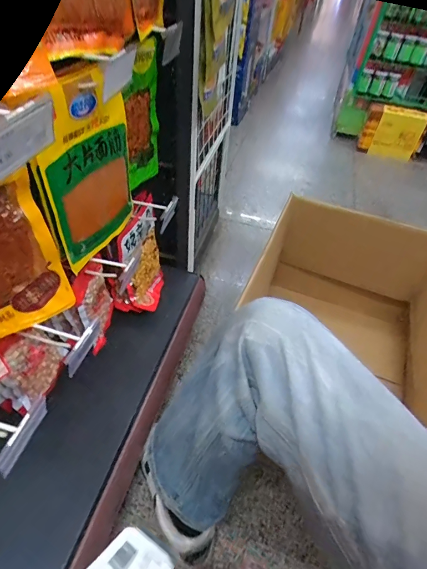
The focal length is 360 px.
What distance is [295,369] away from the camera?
393 millimetres

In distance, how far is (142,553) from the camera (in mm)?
313

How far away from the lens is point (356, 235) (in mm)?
932

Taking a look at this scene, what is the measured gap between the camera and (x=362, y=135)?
5.723 feet

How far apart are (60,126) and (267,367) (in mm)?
381

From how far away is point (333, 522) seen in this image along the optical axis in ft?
1.20

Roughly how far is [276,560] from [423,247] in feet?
2.50

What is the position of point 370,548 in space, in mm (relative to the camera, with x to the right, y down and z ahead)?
(155, 259, 353)

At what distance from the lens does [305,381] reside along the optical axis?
38.9 centimetres

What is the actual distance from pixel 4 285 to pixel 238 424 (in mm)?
353

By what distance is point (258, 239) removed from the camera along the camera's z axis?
134.1 cm

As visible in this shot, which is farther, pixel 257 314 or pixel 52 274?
pixel 52 274

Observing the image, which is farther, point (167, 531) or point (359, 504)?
point (167, 531)

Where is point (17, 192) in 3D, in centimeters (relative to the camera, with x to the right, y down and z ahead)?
(-23.5, -11.0, 42.9)

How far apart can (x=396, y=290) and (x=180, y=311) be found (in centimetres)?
60.8

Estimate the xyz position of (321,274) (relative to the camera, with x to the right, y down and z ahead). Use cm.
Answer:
(31.8, -2.9, 105.3)

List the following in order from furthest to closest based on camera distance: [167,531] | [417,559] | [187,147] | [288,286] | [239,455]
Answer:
[288,286], [187,147], [167,531], [239,455], [417,559]

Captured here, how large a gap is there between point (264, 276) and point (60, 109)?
82.0 centimetres

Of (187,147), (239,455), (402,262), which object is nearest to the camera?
(239,455)

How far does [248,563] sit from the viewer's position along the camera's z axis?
674 mm

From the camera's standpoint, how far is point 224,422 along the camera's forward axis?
1.552 feet

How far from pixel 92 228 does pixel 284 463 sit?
0.44 metres

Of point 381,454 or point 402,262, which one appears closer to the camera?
point 381,454
